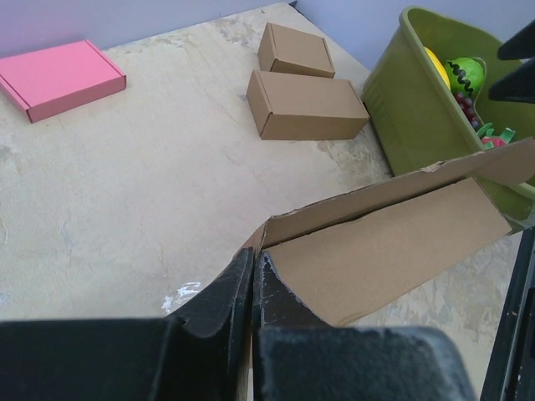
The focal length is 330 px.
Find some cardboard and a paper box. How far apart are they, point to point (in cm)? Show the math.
Cardboard: pixel (288, 50), depth ≈ 53.7 cm
Paper box: pixel (47, 83), depth ≈ 38.8 cm
Gap across the image ≈ 31.7 cm
Depth gap = 53.7 - 38.8 = 14.9 cm
Total distance = sqrt(gap across the image^2 + depth gap^2) = sqrt(31.7^2 + 14.9^2) = 35.0 cm
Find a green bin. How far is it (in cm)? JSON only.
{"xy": [424, 129], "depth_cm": 46.5}
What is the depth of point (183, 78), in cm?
50.7
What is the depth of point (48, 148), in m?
0.374
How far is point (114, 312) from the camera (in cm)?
31.1
